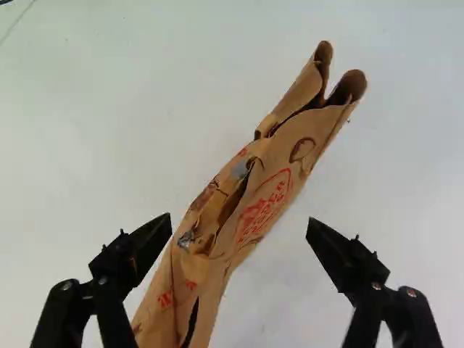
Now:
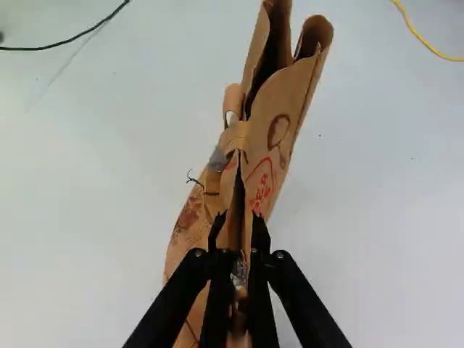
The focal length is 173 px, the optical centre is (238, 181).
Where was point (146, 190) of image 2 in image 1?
[103, 202]
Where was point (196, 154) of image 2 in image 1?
[173, 150]
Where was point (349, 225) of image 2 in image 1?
[388, 248]
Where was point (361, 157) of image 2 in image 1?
[405, 152]
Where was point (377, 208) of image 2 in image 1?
[426, 222]
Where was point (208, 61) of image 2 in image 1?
[190, 16]
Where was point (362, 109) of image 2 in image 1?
[405, 84]
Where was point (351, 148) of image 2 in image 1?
[392, 139]
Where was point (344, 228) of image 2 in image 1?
[382, 252]
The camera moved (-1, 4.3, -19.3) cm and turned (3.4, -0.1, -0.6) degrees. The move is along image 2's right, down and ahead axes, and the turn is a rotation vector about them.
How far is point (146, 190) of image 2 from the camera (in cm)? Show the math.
In image 1: (103, 202)
Lens distortion: small
With the camera's turn undone = (103, 202) rotated by (-3.4, 0.1, 0.6) degrees = (102, 211)
Shift in x = 102 - 146 = -44 px
Pixels from centre = 102 - 238 = -136 px
Depth = (focal length * move right - pixels from centre * move ahead) / shift = (173 * (-1) - (-136) * (-19.3)) / (-44) = (-173 - 2624.8) / (-44) = -2797.8 / (-44) = 63.6 cm
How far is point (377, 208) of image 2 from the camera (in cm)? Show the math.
In image 1: (426, 222)
Lens distortion: too large to triangulate
Estimated depth ~ 64.1 cm
